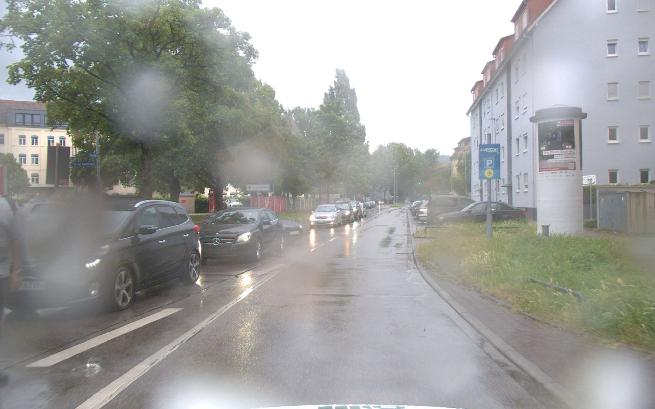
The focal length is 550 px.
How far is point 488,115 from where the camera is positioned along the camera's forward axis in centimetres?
5793

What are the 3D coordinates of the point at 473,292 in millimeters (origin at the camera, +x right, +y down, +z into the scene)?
(2376, 1468, 9312)

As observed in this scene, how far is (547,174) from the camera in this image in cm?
1666

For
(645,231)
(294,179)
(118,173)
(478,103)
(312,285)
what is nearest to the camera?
(312,285)

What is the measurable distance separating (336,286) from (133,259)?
3751mm

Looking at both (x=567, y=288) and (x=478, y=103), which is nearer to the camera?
(x=567, y=288)

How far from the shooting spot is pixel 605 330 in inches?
244

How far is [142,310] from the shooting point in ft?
27.3

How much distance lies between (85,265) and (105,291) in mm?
445

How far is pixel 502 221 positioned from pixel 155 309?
20.4 meters

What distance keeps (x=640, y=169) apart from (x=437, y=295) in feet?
108

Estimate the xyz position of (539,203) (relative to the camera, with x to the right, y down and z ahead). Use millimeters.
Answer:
(6456, 83, 17225)

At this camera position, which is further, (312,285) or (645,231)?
(645,231)

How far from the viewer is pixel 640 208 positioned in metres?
21.8

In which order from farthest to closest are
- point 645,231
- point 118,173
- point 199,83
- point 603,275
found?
point 118,173
point 645,231
point 199,83
point 603,275

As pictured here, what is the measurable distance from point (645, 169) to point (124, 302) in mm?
36892

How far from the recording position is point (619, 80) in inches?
1437

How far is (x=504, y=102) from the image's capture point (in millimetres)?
48642

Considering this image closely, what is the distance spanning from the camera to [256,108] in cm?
4229

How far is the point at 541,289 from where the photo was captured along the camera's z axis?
7922 millimetres

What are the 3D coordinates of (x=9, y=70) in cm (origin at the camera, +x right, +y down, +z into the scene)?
(-953, -367, 1622)

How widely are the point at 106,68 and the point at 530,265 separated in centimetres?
1295

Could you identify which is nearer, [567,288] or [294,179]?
[567,288]
